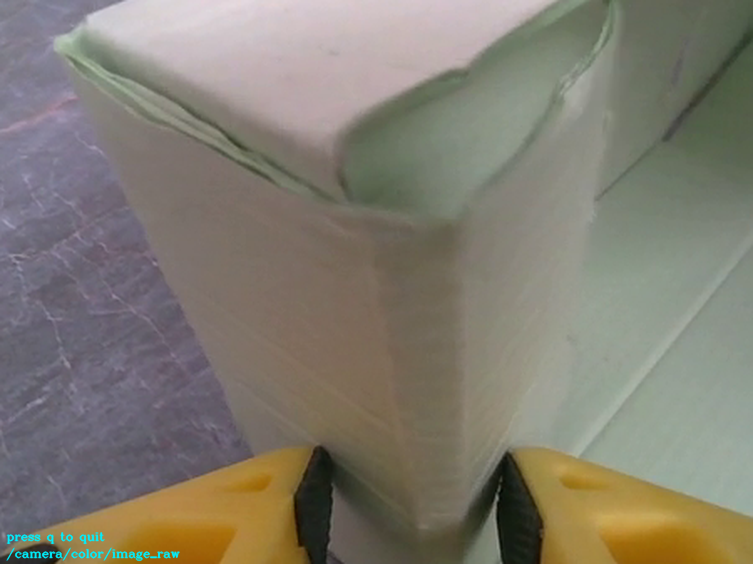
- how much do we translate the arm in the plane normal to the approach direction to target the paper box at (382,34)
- left by 0.3 cm and up by 6.3 cm
